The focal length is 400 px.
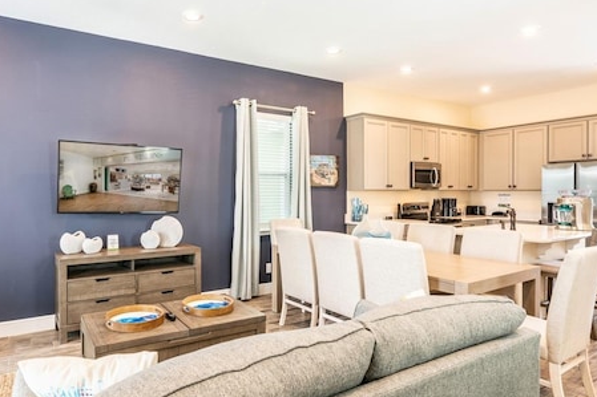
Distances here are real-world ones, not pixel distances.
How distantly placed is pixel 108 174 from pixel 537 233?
4.06 m

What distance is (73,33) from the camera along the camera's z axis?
3.66 meters

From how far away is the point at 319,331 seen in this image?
3.60 ft

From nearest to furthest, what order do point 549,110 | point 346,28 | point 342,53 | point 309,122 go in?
point 346,28 → point 342,53 → point 309,122 → point 549,110

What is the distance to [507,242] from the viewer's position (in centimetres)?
323

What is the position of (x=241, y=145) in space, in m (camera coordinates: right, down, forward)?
(-0.66, -0.60, 4.56)

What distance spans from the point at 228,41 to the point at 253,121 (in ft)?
3.07

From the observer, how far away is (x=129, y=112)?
3.98m

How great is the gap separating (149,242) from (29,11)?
2.23m

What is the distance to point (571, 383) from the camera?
110 inches

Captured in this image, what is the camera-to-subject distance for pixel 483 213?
7158mm

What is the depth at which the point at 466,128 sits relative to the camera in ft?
22.8

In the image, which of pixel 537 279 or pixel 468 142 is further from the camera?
pixel 468 142

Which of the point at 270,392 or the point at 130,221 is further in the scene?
the point at 130,221

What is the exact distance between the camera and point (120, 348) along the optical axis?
1972 millimetres

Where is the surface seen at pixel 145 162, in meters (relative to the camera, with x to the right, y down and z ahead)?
(-1.56, -0.36, 3.97)

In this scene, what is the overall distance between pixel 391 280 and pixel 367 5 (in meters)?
2.24

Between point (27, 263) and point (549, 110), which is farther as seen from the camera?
point (549, 110)

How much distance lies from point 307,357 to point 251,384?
0.56ft

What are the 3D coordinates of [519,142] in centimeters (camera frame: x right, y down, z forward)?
(337, -85, 659)

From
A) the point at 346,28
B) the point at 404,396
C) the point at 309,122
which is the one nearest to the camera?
the point at 404,396

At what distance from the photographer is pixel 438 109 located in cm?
699

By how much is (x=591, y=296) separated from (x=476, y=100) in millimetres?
5108
